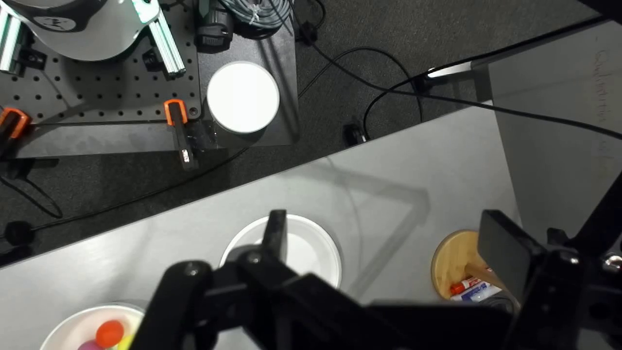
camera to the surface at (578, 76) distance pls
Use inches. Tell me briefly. Depth: 40.2 inches.
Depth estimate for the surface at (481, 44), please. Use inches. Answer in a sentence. The depth is 66.5 inches.
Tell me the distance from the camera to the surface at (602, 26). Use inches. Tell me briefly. 37.0 inches or so.
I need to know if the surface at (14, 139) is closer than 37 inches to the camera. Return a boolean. true
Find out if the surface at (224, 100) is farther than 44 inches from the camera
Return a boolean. false
